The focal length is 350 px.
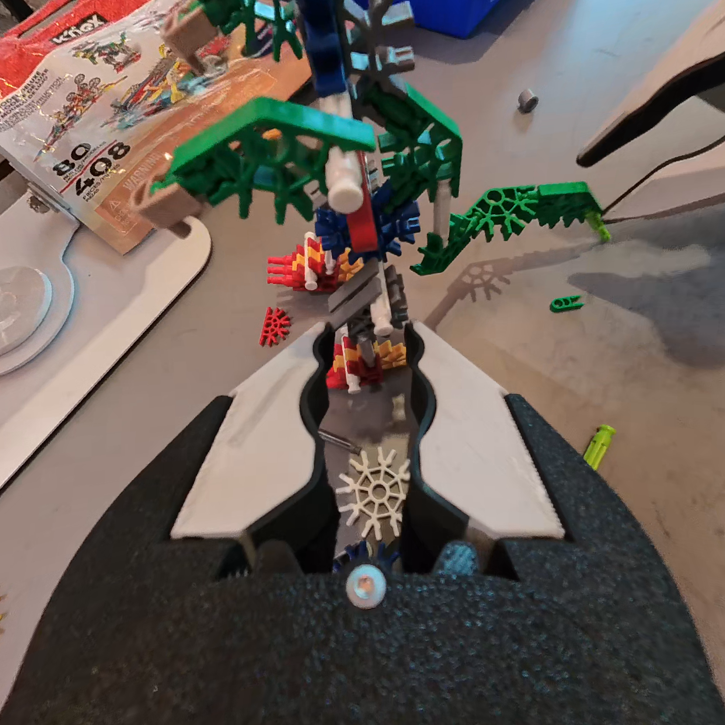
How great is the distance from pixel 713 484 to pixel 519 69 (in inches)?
10.76

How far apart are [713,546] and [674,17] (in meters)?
0.333

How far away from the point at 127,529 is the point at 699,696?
0.088 metres

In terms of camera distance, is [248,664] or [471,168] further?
[471,168]

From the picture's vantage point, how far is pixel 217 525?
6.4cm

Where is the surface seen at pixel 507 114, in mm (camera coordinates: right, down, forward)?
(95, -162, 227)

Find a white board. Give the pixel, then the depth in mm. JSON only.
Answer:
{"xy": [129, 296], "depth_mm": 218}

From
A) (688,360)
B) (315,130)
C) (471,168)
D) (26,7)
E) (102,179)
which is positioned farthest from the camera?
(26,7)

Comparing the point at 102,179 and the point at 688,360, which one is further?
the point at 102,179

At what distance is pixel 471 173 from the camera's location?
214 mm

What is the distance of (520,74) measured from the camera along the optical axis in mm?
238

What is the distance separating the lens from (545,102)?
0.225 meters

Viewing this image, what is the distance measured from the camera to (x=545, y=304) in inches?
6.99

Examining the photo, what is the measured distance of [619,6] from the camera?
0.806 ft

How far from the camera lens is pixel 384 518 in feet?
0.501

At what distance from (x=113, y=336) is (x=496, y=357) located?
8.42 inches

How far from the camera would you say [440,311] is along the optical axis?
0.186 metres

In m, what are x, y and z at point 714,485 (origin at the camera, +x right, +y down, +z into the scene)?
(0.144, 0.050, 0.139)
